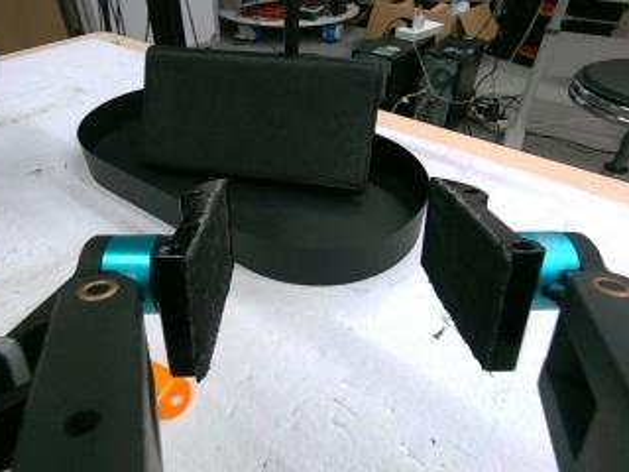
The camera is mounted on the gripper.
Prompt: I'd like to know the width of the wallet at pixel (258, 115).
1: 91 millimeters
2: 165 millimeters
Response: 1

Prompt: Please, the length of the wallet at pixel (258, 115)?
1: 183 millimeters
2: 59 millimeters
3: 33 millimeters
4: 104 millimeters
Response: 1

